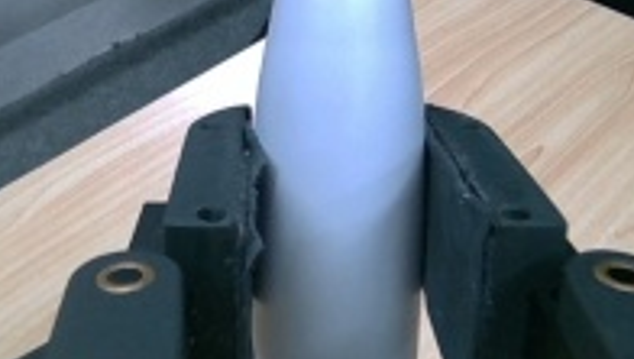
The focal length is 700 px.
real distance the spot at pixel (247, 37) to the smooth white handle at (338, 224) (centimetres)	140.7
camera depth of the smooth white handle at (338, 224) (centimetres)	9.2
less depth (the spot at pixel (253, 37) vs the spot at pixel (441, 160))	spot at pixel (441, 160)
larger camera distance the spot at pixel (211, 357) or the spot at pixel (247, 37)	spot at pixel (247, 37)
